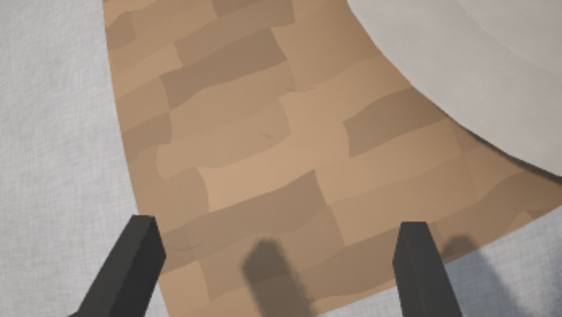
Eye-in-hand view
The distance from the camera to the surface at (x=293, y=92) comes out to 7.1 inches.
The surface at (x=150, y=164) sits 7.4 inches from the camera.
The surface at (x=217, y=165) has a depth from the camera of 7.1 inches.
The distance between the lens and the plate at (x=541, y=12) is 6.2 inches.
In camera coordinates, the surface at (x=46, y=177) has a depth of 8.1 inches.
Measured from the camera, the surface at (x=294, y=41) is 7.3 inches away.
The depth of the surface at (x=448, y=156) is 6.2 inches.
